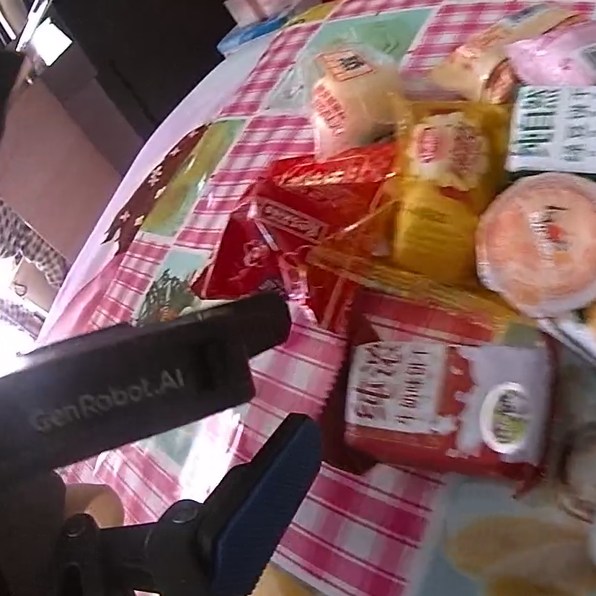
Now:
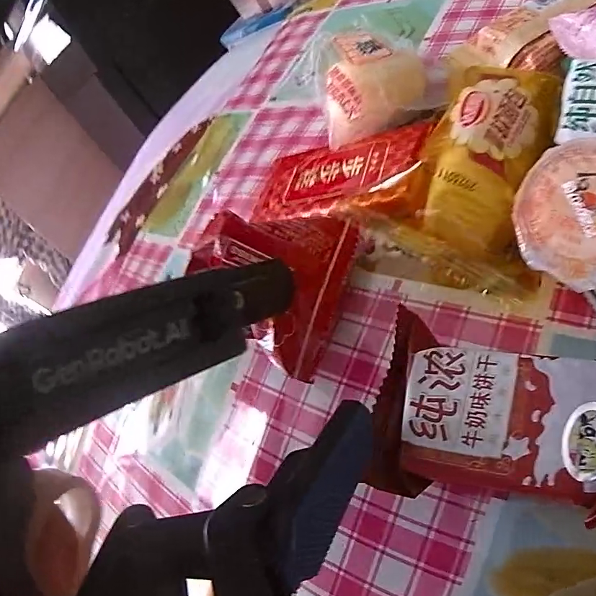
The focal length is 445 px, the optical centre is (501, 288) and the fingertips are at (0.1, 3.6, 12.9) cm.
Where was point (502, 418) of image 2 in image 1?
[431, 398]
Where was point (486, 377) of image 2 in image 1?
[418, 365]
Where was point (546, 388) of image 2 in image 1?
[467, 372]
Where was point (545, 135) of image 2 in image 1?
[496, 162]
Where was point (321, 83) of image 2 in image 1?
[309, 96]
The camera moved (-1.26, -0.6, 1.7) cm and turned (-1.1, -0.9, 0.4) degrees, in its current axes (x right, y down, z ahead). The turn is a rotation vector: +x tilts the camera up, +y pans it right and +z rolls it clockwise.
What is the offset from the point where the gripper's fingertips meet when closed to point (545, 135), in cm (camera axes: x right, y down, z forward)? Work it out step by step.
In image 1: (496, 162)
Lens distortion: too large to triangulate
Estimated depth: about 15.7 cm
Right of the camera: about 1.7 cm
Down from the camera: about -5.6 cm
From the fingertips = (right, down, depth) - fingertips = (1.7, -5.6, 15.7) - (0.1, 3.6, 12.9) = (1.6, -9.2, 2.8) cm
If I closed now, would that point be between the fingertips? no
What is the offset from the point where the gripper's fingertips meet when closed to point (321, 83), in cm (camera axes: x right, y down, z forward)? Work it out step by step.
In image 1: (309, 96)
Lens distortion: too large to triangulate
Estimated depth: about 20.2 cm
Right of the camera: about -9.4 cm
Down from the camera: about -10.8 cm
From the fingertips = (right, down, depth) - fingertips = (-9.4, -10.8, 20.2) - (0.1, 3.6, 12.9) = (-9.5, -14.4, 7.3) cm
If I closed now, would that point be between the fingertips? no
